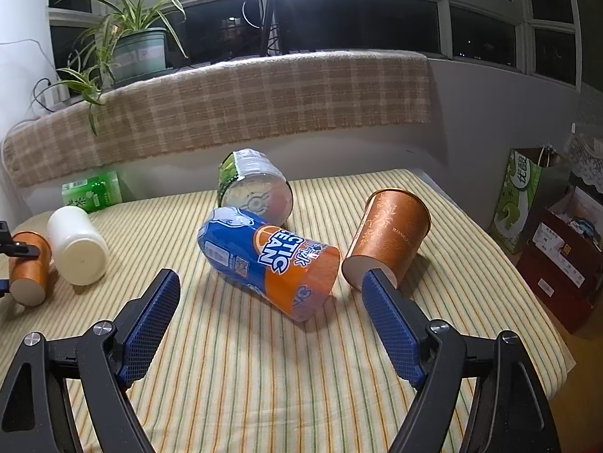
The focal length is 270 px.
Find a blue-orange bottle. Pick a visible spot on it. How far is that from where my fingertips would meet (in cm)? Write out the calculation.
Where the fingertips would meet: pixel (273, 273), depth ≈ 12.9 cm
Blue-orange bottle: pixel (268, 259), depth ≈ 20.1 cm
Ahead = object depth - fingertip depth = 20.1 - 12.9 = 7.2 cm
Right of the fingertips ≈ -0.3 cm
Down from the fingertips ≈ 0.9 cm
Straight-line distance = √(ahead² + right² + down²) = √(7.2² + (-0.3)² + 0.9²) = 7.3 cm
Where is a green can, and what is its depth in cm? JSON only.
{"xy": [254, 188], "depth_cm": 28.5}
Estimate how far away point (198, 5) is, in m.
0.935
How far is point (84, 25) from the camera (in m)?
0.746
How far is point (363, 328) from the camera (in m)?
0.194
